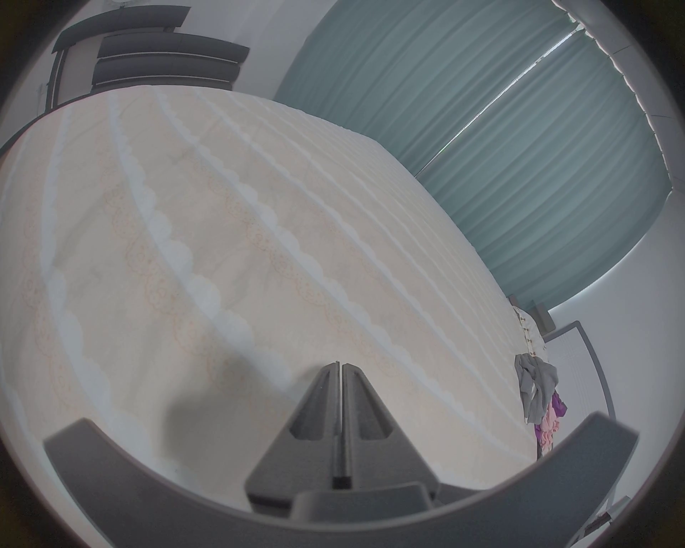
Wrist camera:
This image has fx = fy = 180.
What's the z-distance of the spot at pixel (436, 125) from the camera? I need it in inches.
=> around 39.6 in
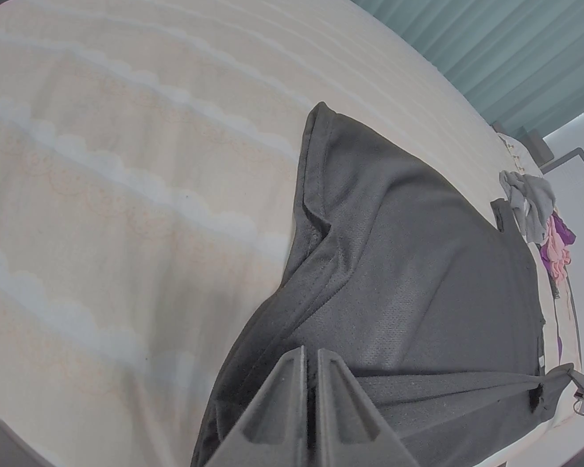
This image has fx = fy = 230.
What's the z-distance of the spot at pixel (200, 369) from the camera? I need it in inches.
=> around 3.6 in
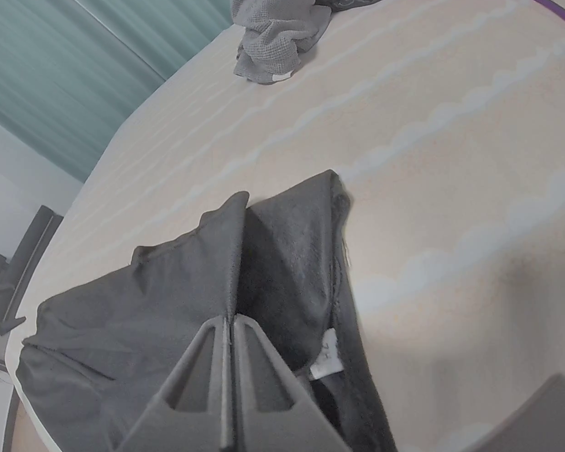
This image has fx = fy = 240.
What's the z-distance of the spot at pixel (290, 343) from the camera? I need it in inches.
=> around 4.2 in
